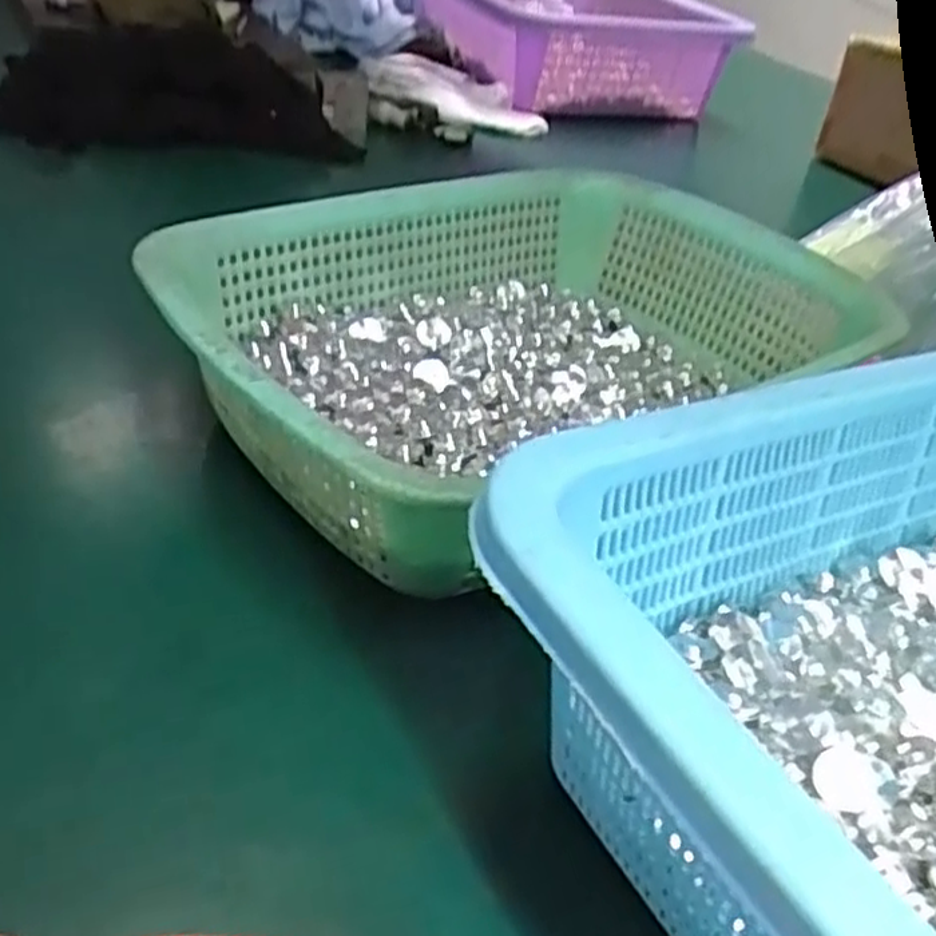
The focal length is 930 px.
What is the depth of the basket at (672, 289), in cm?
41.6
